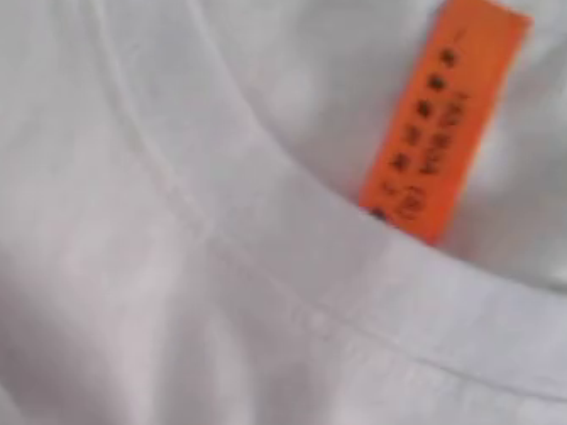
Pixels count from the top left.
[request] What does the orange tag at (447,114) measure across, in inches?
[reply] 0.6 in.
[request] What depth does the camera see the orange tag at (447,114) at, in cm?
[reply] 14.9 cm.
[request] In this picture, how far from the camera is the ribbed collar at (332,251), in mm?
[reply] 148 mm.
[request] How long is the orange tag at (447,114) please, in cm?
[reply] 4.4 cm.
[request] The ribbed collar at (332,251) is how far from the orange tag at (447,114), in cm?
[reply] 3.2 cm.
